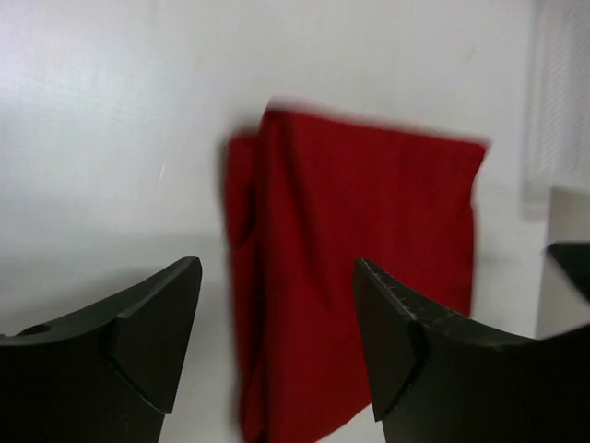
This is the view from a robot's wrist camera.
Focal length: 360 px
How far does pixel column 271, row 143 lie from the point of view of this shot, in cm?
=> Roughly 19.4 cm
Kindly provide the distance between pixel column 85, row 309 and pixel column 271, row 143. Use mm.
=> Roughly 129 mm
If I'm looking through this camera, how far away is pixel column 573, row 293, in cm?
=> Roughly 62.7 cm
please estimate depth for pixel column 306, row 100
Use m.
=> Roughly 0.229 m
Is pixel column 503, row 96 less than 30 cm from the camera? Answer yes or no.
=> No
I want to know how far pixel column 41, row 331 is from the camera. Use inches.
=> Roughly 2.9 in
